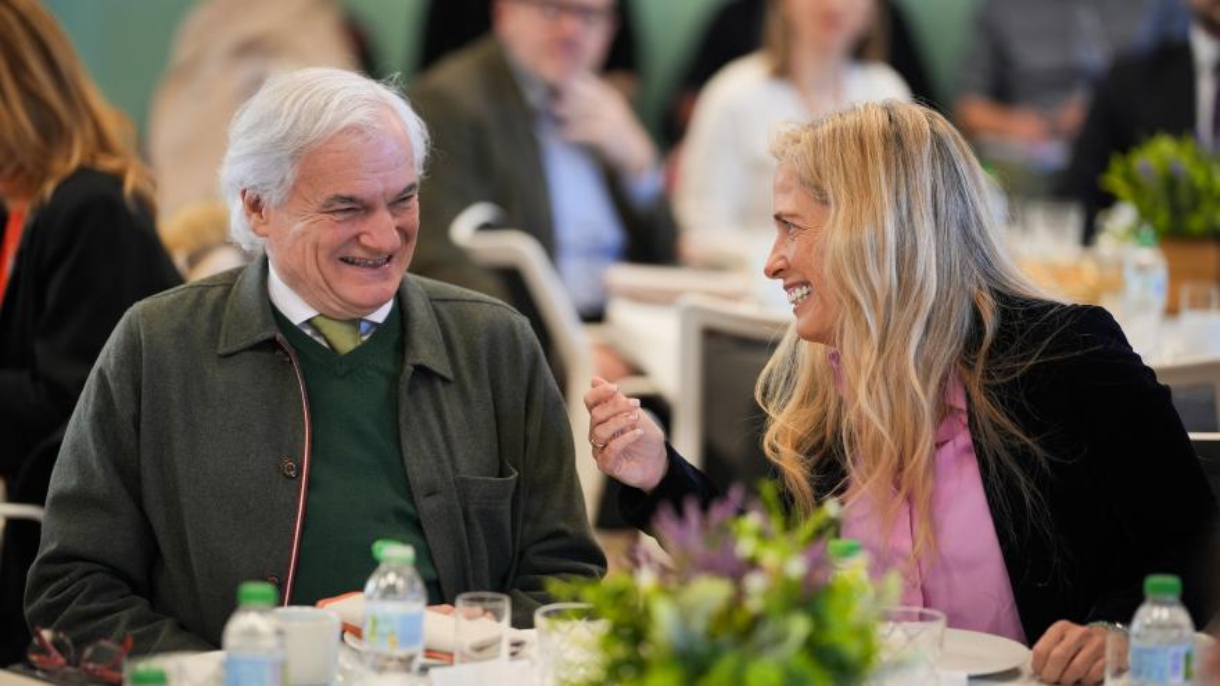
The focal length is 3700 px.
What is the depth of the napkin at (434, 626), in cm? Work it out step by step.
Edges: (318, 606), (495, 632)
True size: about 21.2 cm
Size in pixels = sqrt((495 - 318)^2 + (632 - 606)^2) = 179 px
Distance = focal length * true size / size in pixels = 3700 * 21.2 / 179 = 438.2 cm
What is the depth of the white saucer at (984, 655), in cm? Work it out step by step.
Edges: (941, 648), (1028, 662)
True size: about 10.5 cm
Size in pixels = sqrt((1028 - 941)^2 + (662 - 648)^2) = 88 px
Distance = focal length * true size / size in pixels = 3700 * 10.5 / 88 = 441.5 cm
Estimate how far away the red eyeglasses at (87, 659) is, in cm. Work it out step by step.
Edges: (27, 653), (126, 663)
True size: about 10.9 cm
Size in pixels = sqrt((126 - 27)^2 + (663 - 653)^2) = 100 px
Distance = focal length * true size / size in pixels = 3700 * 10.9 / 100 = 403.3 cm
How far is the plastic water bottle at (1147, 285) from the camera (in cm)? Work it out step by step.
Edges: (1146, 226), (1144, 358)
True size: about 31.5 cm
Size in pixels = sqrt((1146 - 1144)^2 + (358 - 226)^2) = 132 px
Distance = focal length * true size / size in pixels = 3700 * 31.5 / 132 = 883.0 cm
